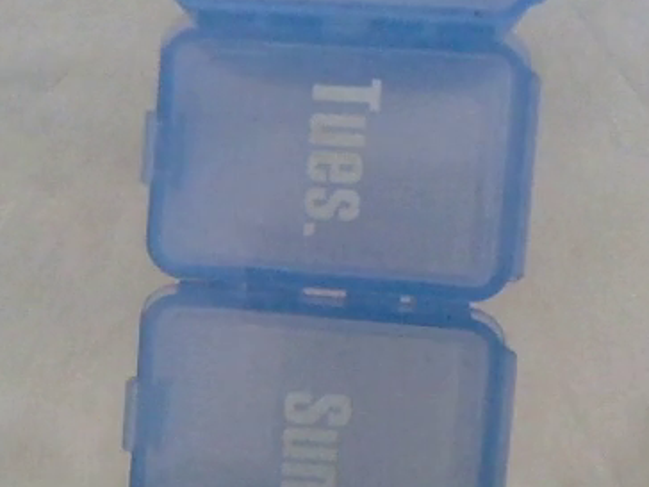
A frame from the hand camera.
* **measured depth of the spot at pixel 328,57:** 7.3 cm
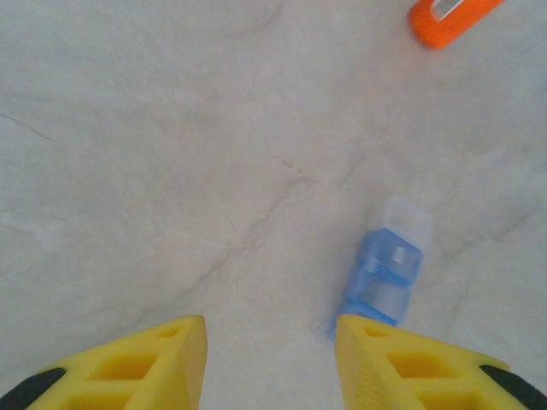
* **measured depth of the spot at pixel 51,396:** 5.5 cm
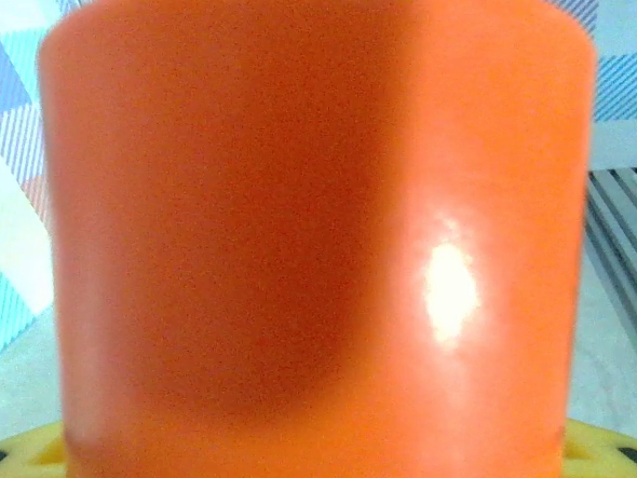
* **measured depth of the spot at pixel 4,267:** 54.5 cm
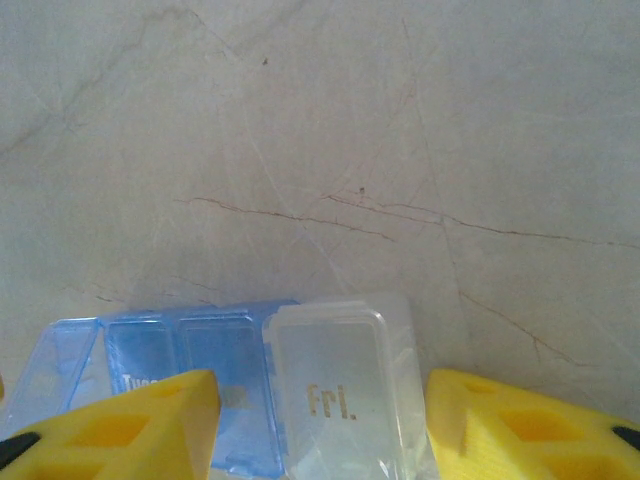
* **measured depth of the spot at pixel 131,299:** 14.1 cm
